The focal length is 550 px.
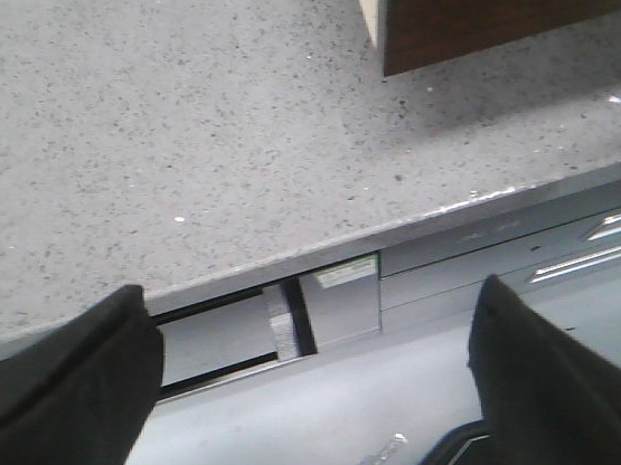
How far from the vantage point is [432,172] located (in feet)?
0.889

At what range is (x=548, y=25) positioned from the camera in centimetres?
16.3

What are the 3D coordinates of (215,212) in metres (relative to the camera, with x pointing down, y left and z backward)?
(-0.010, 0.048, -0.280)

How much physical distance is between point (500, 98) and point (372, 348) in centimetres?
86.2

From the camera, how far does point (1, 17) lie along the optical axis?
33.1cm

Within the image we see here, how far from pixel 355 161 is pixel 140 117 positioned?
12.1 centimetres

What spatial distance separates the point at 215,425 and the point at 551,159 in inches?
37.94

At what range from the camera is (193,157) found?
0.952ft

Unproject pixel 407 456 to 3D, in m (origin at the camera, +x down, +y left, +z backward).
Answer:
(0.413, -0.180, -1.042)

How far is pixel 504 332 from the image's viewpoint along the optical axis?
0.099 metres

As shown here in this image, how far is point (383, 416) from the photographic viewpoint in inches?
41.85

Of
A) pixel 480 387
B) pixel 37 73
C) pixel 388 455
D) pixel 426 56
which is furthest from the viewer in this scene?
pixel 388 455

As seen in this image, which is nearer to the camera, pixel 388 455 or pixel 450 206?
pixel 450 206

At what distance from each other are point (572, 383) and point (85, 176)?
0.892 feet

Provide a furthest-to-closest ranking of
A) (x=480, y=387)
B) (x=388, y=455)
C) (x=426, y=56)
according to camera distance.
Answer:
(x=388, y=455) > (x=426, y=56) > (x=480, y=387)

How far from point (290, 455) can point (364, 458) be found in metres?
0.138

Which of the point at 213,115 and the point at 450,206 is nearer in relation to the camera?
the point at 450,206

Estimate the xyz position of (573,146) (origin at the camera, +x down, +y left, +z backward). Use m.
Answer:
(-0.042, -0.128, -0.265)

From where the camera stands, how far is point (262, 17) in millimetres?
308

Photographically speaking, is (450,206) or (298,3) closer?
(450,206)

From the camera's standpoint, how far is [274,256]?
0.271 m

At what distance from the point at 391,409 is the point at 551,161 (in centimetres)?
88.2

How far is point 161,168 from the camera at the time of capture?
29.1 cm
